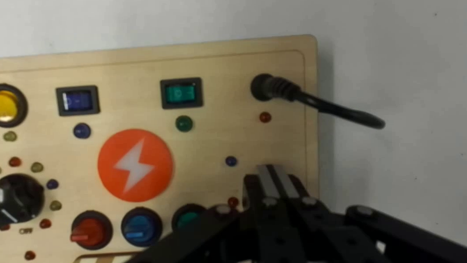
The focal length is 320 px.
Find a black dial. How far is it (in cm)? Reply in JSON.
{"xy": [13, 198], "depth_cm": 17.3}
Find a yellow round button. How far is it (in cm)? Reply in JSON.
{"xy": [5, 106], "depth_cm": 17.7}
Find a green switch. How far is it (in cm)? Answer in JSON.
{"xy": [181, 94], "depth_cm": 17.1}
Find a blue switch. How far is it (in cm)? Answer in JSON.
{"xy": [78, 100], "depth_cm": 17.5}
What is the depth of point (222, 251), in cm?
12.1
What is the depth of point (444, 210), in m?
0.199
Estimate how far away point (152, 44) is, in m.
0.193
